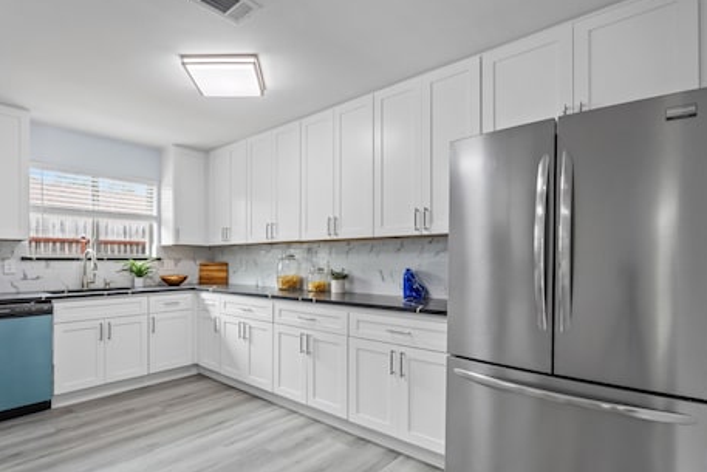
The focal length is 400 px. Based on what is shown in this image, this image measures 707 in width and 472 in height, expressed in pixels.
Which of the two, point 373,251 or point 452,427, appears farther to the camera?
point 373,251

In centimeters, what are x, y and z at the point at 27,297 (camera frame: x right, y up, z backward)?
(-266, -50, -290)

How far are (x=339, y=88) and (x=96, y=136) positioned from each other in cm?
280

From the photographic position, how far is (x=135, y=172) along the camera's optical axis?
435 cm

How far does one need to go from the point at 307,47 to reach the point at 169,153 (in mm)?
2702

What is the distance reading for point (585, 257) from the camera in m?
1.76

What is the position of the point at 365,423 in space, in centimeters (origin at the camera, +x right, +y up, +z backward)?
(7, -130, -268)

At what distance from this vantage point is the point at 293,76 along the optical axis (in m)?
2.88

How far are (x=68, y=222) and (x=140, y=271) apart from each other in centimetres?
85

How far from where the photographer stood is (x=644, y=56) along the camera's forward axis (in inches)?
84.6

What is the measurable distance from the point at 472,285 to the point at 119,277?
3.75 metres

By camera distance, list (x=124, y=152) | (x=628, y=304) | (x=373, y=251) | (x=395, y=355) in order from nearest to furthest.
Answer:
(x=628, y=304) → (x=395, y=355) → (x=373, y=251) → (x=124, y=152)

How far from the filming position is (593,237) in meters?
1.75

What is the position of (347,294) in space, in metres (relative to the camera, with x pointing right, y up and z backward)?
(-0.08, -0.53, -3.48)

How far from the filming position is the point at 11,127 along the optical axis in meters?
3.14

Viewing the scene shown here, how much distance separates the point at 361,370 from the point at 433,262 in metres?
1.03

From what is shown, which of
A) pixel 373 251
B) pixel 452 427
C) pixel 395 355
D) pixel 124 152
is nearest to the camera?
pixel 452 427

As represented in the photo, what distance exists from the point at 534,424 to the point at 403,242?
181 cm

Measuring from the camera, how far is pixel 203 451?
7.88 feet

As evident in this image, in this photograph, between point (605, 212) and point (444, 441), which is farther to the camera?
point (444, 441)

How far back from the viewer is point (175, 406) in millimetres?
3150

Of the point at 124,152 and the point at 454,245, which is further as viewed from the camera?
the point at 124,152

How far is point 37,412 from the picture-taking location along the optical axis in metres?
2.86
